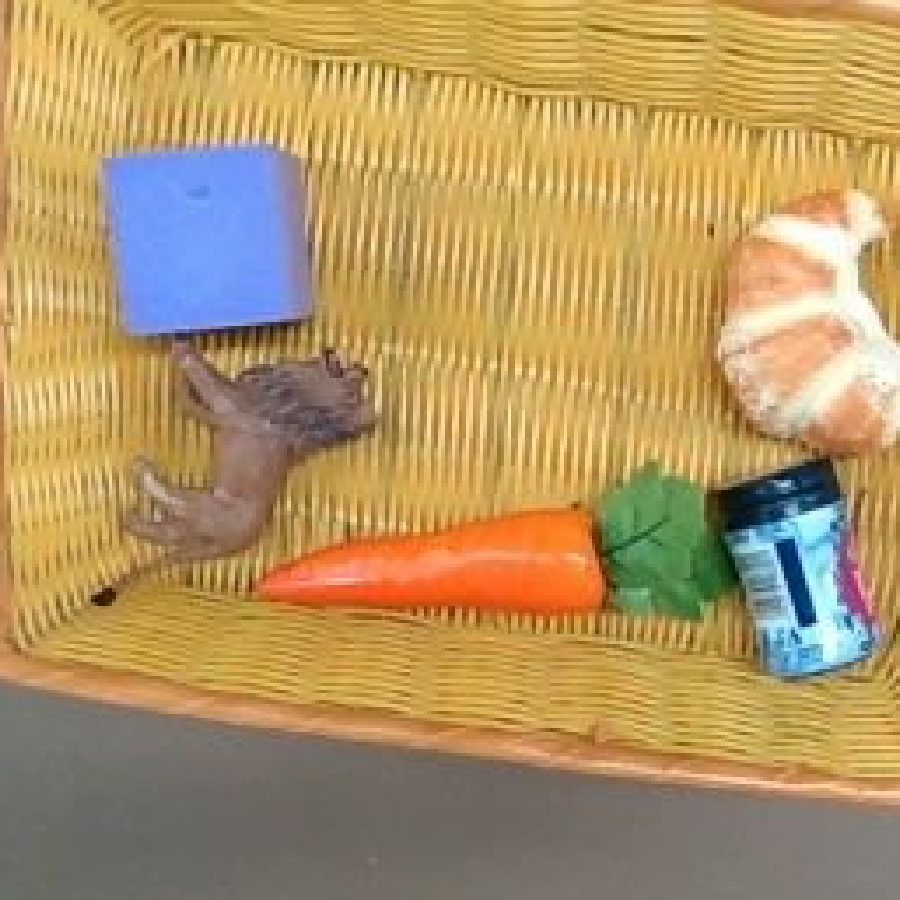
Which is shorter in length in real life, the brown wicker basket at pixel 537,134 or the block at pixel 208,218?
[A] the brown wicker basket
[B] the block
B
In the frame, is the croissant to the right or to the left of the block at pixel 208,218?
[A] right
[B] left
A
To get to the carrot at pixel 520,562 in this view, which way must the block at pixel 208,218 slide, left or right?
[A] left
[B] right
B
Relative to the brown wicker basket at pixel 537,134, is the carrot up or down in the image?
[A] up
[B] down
B
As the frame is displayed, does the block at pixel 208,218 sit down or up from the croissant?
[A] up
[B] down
A
